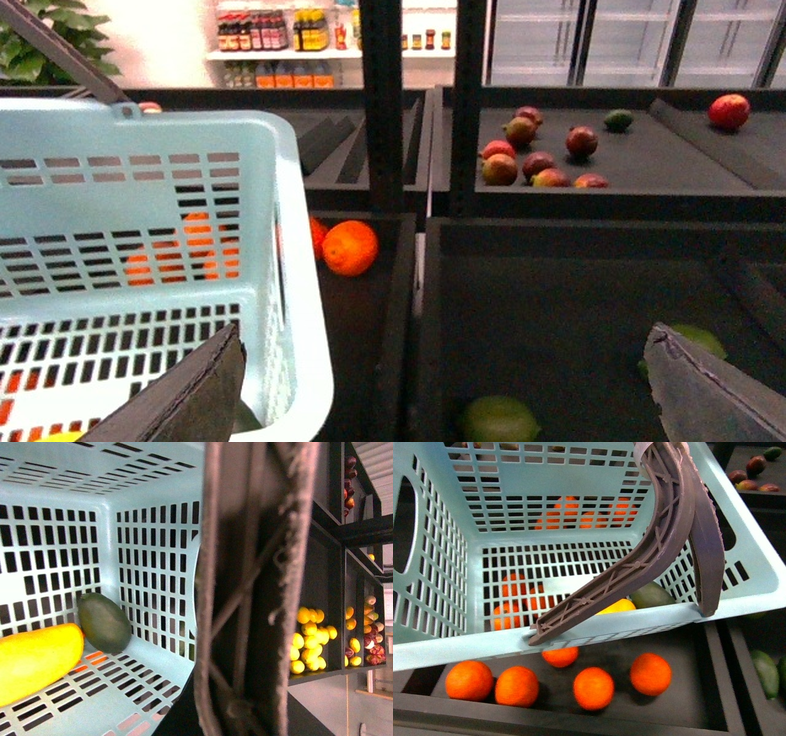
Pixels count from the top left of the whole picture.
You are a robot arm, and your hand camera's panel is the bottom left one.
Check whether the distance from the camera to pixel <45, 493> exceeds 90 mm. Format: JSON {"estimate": true}
